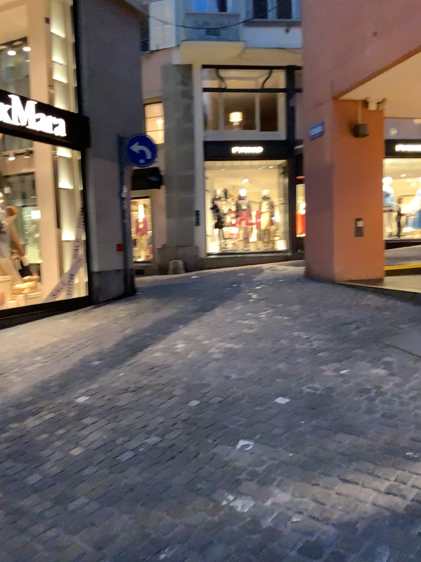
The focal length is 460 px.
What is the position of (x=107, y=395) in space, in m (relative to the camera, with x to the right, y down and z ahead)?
(-0.79, 0.92, 3.57)

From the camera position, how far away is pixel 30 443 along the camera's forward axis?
2887mm

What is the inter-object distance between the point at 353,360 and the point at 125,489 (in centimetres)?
226

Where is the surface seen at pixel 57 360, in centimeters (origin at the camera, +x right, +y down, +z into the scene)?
(-152, 85, 464)

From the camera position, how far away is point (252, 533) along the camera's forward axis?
6.06 ft

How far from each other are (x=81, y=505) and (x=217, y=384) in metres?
1.55

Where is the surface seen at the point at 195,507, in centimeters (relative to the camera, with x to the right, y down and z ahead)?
(-6, 103, 207)

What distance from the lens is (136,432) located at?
2.88m

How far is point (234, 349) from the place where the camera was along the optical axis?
4465 mm

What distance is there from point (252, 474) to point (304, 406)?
85 centimetres

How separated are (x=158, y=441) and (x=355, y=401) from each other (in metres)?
1.28

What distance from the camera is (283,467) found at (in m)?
2.31

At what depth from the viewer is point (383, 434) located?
252cm

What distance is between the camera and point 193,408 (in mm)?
3152

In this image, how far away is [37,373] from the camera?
4.29 metres

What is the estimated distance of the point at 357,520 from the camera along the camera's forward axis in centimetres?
185
